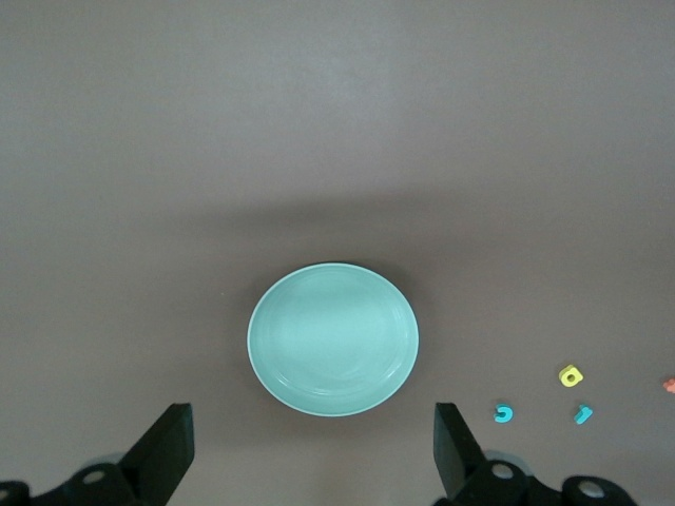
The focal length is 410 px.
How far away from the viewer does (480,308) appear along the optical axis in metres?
0.494

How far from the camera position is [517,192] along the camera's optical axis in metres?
0.455

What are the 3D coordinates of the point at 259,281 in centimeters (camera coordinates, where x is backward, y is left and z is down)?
(-47.6, 9.4, 2.8)

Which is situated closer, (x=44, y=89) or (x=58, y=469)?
(x=44, y=89)

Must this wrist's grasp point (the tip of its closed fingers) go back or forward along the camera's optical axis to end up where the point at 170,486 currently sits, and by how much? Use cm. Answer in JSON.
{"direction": "back", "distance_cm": 3.6}

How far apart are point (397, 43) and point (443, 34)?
0.155 feet

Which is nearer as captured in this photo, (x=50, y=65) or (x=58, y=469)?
(x=50, y=65)

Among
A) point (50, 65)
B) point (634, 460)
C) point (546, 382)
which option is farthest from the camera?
point (634, 460)

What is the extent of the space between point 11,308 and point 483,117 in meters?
0.578

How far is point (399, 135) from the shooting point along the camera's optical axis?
0.434 meters

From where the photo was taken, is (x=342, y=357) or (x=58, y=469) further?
(x=58, y=469)

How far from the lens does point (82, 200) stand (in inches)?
17.41

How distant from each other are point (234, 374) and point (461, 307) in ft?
0.957

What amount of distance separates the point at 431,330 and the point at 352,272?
0.127m

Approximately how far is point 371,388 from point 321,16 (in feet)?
1.367

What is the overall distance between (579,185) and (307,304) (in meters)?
0.337

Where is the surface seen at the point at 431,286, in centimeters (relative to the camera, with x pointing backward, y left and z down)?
(-48.4, -10.8, 3.4)

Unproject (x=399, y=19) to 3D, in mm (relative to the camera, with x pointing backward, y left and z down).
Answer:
(-402, -58, -236)

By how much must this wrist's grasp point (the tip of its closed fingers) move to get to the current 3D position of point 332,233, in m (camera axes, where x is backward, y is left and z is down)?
(-0.298, -0.001, -0.089)

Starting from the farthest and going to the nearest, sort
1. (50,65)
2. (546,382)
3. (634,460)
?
(634,460) > (546,382) > (50,65)

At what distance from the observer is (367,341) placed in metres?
0.497

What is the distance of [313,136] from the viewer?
16.98 inches

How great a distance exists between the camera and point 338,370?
1.662 feet

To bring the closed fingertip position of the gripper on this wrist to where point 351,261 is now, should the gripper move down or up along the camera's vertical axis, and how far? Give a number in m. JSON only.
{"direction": "up", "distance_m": 0.057}

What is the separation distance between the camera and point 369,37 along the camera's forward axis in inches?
15.97

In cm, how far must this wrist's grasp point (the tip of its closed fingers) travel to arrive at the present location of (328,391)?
36.0

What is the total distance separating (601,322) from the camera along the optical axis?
505 mm
